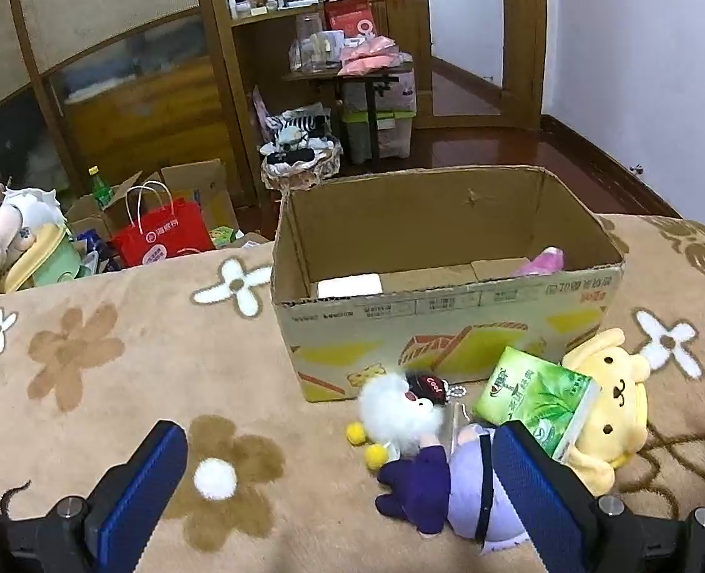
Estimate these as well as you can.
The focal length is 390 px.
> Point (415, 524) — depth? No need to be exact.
approximately 20 cm
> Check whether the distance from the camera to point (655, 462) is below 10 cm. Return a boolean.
false
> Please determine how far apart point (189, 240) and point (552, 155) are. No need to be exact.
approximately 170 cm
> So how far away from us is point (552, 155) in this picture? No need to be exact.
approximately 168 cm
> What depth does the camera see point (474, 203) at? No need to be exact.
approximately 34 cm
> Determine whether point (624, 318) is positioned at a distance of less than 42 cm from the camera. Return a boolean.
true
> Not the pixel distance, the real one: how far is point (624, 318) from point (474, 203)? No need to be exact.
approximately 19 cm
